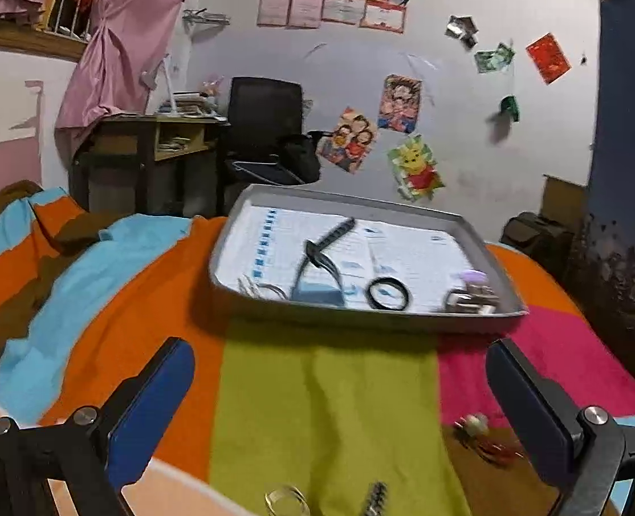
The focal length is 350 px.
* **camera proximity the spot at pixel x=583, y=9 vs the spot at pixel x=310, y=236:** The spot at pixel x=310, y=236
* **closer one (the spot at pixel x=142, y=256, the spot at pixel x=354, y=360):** The spot at pixel x=354, y=360
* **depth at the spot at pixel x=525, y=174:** 219.9cm
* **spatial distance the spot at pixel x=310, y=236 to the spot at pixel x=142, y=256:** 27.8cm
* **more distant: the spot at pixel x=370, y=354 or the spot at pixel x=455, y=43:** The spot at pixel x=455, y=43
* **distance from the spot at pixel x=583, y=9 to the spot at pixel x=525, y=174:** 163.7cm
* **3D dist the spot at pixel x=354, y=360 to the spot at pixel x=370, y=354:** 1.8cm
